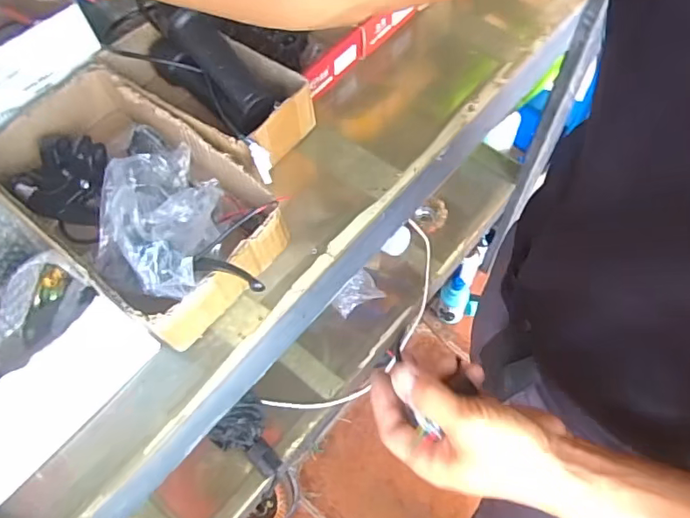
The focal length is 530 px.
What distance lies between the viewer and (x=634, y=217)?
25.4cm

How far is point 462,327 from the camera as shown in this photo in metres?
1.295

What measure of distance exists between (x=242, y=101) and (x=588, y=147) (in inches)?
12.95

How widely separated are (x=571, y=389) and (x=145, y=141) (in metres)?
0.438

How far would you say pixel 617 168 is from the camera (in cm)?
25.9

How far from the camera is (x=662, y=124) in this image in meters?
0.218

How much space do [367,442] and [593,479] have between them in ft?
3.197

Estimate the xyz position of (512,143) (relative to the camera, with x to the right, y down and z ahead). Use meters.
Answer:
(0.488, -0.333, 1.492)

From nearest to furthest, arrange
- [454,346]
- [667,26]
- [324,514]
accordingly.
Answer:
[667,26], [324,514], [454,346]

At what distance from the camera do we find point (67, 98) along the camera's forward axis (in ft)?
1.730

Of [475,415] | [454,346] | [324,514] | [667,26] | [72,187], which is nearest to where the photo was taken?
[667,26]

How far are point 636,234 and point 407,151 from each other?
846 mm

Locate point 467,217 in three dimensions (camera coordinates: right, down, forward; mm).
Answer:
(243, -82, 1026)

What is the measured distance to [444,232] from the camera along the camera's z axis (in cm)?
98.4

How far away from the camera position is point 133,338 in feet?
1.503

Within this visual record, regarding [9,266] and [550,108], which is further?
[550,108]

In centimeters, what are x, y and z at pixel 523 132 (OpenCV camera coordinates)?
(52.2, -36.9, 150.0)

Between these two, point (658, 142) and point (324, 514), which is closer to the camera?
point (658, 142)

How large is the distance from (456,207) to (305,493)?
27.30 inches

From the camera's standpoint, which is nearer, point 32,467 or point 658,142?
point 658,142

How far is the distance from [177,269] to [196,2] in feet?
0.631

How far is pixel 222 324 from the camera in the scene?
0.482m

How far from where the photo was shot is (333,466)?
3.889 ft
